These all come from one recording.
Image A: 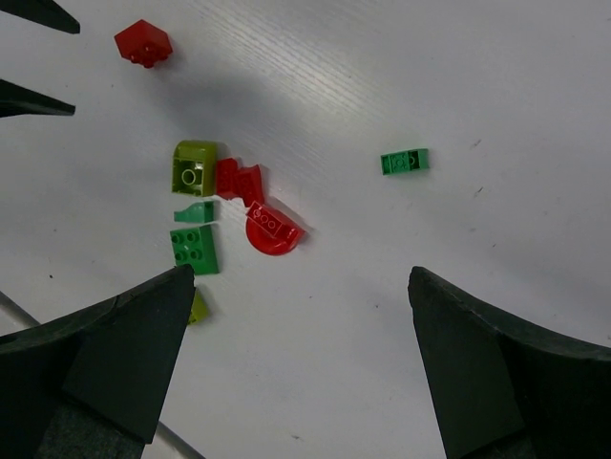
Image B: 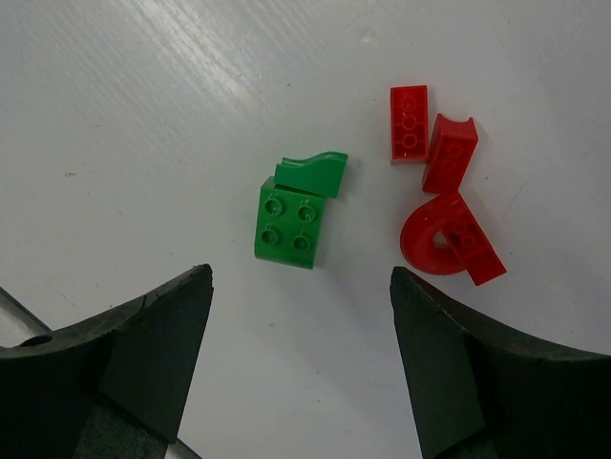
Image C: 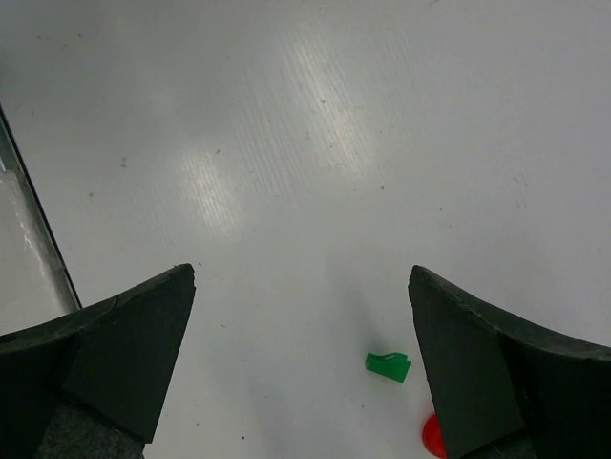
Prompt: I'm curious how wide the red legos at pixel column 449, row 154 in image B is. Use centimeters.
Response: 1.8 cm.

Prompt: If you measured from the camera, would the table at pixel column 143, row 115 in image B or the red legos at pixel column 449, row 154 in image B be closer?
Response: The red legos.

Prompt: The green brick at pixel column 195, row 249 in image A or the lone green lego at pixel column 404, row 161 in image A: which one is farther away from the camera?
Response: The green brick.

